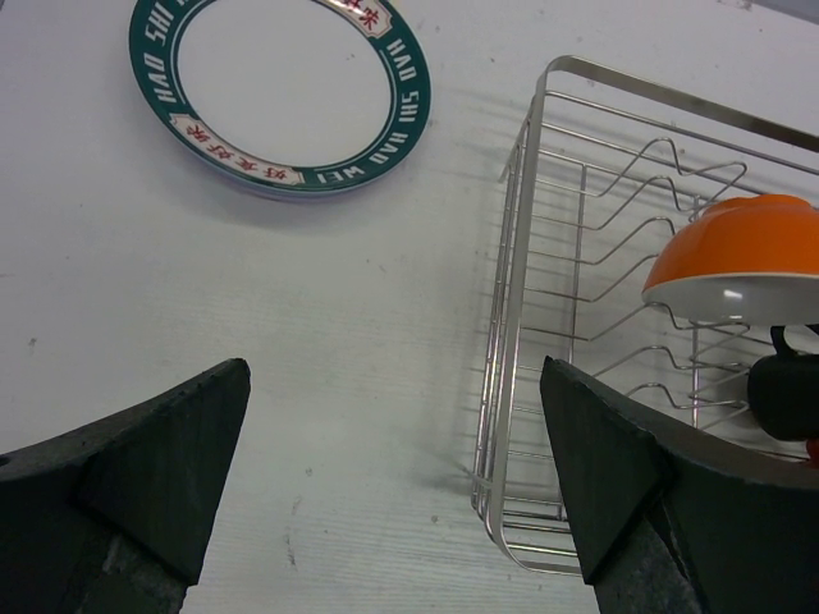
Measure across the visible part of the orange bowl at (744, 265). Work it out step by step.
Real span ≈ 7.2 cm
Edge pixels: (730, 200), (730, 319)
Apparent span = 319 − 200 = 119 px
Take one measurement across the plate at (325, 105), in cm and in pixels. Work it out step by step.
Real span ≈ 18.8 cm
Edge pixels: (146, 99), (430, 99)
Apparent span = 430 − 146 = 284 px
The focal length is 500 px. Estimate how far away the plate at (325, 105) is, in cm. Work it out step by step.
Depth = focal length × real span / apparent span = 500 × 18.8 / 284 = 33.1 cm
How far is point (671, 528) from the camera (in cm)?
7.4
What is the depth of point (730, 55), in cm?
51.2
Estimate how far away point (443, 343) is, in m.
0.370
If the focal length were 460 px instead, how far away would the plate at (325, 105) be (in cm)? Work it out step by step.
Depth = focal length × real span / apparent span = 460 × 18.8 / 284 = 30.5 cm
